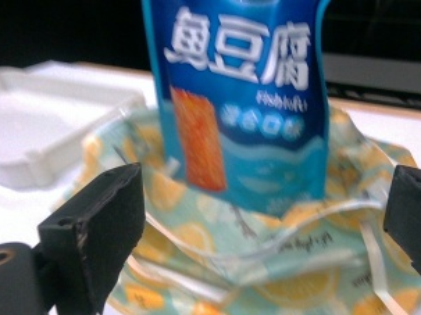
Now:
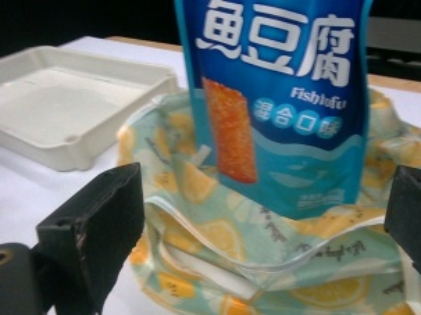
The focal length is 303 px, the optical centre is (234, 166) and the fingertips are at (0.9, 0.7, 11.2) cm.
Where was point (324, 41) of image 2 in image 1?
[284, 47]
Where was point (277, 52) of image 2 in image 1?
[242, 61]
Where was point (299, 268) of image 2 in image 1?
[270, 258]
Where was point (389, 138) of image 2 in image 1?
[349, 147]
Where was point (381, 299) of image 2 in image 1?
[351, 292]
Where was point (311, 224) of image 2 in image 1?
[281, 218]
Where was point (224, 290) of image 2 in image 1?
[195, 296]
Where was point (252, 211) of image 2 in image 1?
[222, 211]
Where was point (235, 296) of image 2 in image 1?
[206, 300]
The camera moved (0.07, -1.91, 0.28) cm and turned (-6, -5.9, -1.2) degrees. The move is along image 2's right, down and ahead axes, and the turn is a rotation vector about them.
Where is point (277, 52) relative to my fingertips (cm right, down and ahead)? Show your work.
Same point in image 1: (242, 61)
Lens distortion: small
Corrected for the turn = (242, 61) rotated by (6, 5.9, 1.2) degrees = (277, 23)
Shift in y = 23 - 52 = -29 px
Pixels from centre = 23 - 166 = -143 px
Depth = (focal length · move down - pixels from centre · move ahead) / shift = (303 · (-1.91) - (-143) · 0.28) / (-29) = (-578.73 - (-40.04)) / (-29) = -538.69 / (-29) = 18.6 cm
Right of the camera = (x - centre x) · depth / focal length = (277 - 234) · 18.6 / 303 = 2.6 cm
Down from the camera = (y - centre y) · depth / focal length = (52 - 166) · 18.6 / 303 = -7.0 cm
Offset = (right, down, depth) - fingertips = (2.6, -7.0, 18.6) - (0.9, 0.7, 11.2) = (1.7, -7.7, 7.4) cm
Between the fingers? no
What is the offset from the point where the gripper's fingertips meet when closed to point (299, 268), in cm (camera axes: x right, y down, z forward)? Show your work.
Same point in image 1: (270, 258)
Lens distortion: small
Corrected for the turn = (270, 258) rotated by (6, 5.9, 1.2) degrees = (299, 227)
Shift in y = 227 - 268 = -41 px
Pixels from centre = 227 - 166 = 61 px
Depth = (focal length · move down - pixels from centre · move ahead) / shift = (303 · (-1.91) - 61 · 0.28) / (-41) = (-578.73 - 17.08) / (-41) = -595.81 / (-41) = 14.5 cm
Right of the camera = (x - centre x) · depth / focal length = (299 - 234) · 14.5 / 303 = 3.1 cm
Down from the camera = (y - centre y) · depth / focal length = (268 - 166) · 14.5 / 303 = 4.9 cm
Offset = (right, down, depth) - fingertips = (3.1, 4.9, 14.5) - (0.9, 0.7, 11.2) = (2.2, 4.2, 3.3) cm
Between the fingers? no
